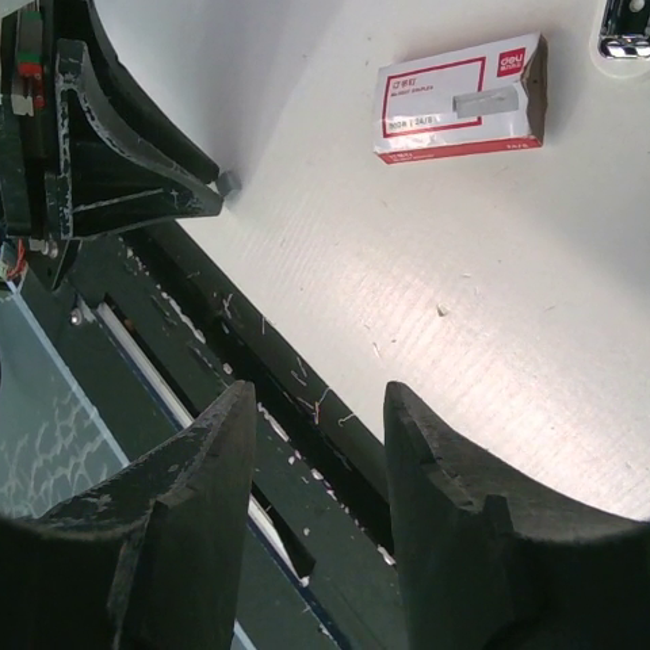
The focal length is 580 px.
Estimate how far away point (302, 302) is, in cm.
29.9
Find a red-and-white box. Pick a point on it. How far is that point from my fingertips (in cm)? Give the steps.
Where the fingertips would meet: pixel (318, 393), depth ≈ 14.9 cm
Red-and-white box: pixel (462, 100), depth ≈ 22.0 cm
Ahead = object depth - fingertip depth = 22.0 - 14.9 = 7.1 cm
Right of the fingertips ≈ 5.3 cm
Down from the fingertips ≈ -10.2 cm
Distance = √(ahead² + right² + down²) = √(7.1² + 5.3² + (-10.2)²) = 13.5 cm
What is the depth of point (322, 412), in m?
0.31
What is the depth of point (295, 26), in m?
0.28
